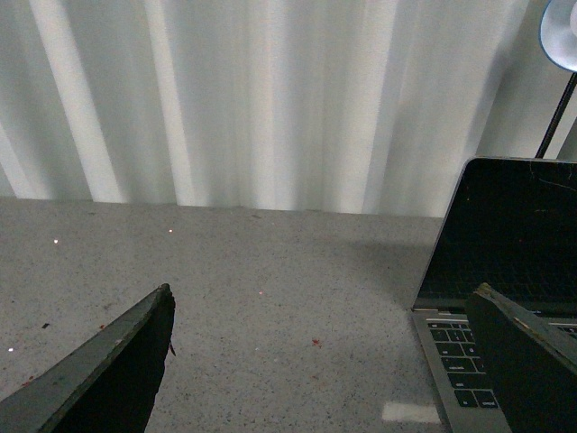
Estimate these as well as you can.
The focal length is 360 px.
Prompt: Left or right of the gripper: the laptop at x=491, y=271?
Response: right

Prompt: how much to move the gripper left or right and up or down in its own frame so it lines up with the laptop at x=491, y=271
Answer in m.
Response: 0.218 to the right, then 0.176 down

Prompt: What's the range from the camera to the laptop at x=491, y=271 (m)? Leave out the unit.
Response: 0.397

